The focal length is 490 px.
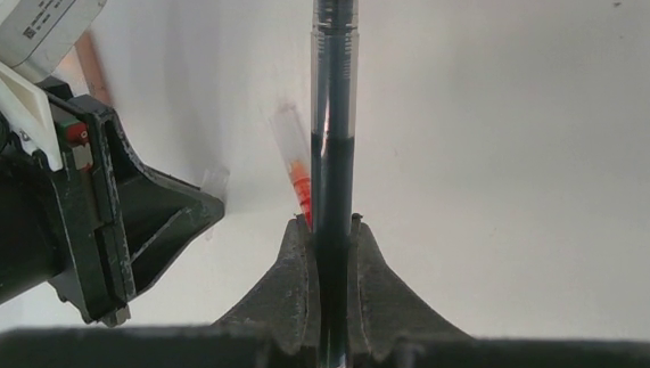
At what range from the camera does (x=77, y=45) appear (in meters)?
0.377

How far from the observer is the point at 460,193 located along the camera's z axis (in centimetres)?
22.3

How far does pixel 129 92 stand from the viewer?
0.355m

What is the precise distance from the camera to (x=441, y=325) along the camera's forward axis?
0.249ft

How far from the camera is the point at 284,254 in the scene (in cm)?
11.1

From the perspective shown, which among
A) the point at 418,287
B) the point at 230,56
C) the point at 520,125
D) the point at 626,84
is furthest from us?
the point at 230,56

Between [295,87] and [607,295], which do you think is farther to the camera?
[295,87]

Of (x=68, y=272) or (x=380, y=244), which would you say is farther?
(x=380, y=244)

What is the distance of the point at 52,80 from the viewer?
0.218 m

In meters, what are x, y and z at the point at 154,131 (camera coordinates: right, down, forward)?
(-0.117, -0.036, 0.340)

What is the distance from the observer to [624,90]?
18.6 cm

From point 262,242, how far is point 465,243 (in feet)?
0.393

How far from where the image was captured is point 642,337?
18.4 cm

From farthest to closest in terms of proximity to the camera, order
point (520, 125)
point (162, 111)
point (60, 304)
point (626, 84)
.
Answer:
point (60, 304)
point (162, 111)
point (520, 125)
point (626, 84)

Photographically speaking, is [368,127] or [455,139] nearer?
[455,139]

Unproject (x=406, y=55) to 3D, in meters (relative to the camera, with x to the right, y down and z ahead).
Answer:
(0.040, -0.062, 0.236)

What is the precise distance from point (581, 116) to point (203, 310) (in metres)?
0.243

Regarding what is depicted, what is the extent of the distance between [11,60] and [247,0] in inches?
6.20

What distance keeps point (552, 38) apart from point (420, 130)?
0.069 m

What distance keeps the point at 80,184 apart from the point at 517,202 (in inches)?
7.01

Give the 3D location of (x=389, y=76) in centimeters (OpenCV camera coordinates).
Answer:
(3.2, -5.3, 24.1)

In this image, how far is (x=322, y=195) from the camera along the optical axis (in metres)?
0.112

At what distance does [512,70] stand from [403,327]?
0.550ft
